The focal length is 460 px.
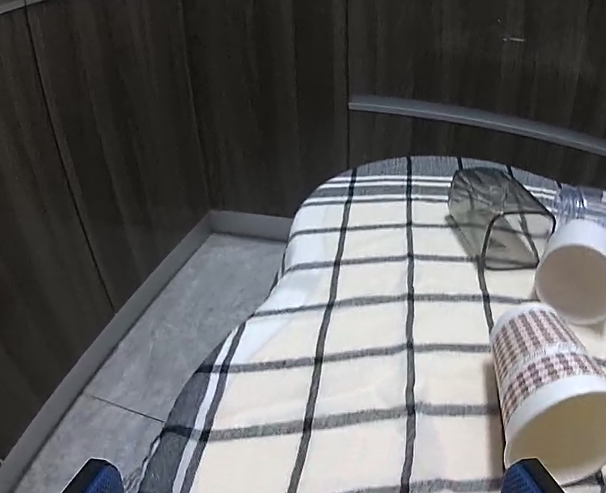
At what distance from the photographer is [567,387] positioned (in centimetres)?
18.0

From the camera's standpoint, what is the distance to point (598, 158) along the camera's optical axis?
32.76 inches

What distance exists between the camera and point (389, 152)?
1018 millimetres

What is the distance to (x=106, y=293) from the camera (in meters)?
0.90

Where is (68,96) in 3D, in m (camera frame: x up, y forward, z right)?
(0.280, 0.711, -0.406)

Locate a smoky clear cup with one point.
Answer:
[494,217]

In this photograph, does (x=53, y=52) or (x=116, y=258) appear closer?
(x=53, y=52)

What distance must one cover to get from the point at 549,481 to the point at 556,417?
0.12 metres

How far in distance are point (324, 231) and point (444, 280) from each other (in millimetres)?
121

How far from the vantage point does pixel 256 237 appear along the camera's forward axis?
1.29 metres

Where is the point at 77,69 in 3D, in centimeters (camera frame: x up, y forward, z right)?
(33.3, 71.7, -39.7)

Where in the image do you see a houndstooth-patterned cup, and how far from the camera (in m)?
(550,385), 0.188 m

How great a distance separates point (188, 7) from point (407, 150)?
1.992 feet

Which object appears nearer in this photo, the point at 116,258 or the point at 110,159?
the point at 110,159

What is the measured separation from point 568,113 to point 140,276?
3.276ft

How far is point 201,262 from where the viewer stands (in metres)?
1.23

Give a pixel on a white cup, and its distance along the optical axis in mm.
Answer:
[581,273], 292 mm

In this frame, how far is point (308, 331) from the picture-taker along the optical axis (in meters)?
0.31

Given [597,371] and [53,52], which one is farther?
[53,52]

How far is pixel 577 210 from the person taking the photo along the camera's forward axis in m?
0.35
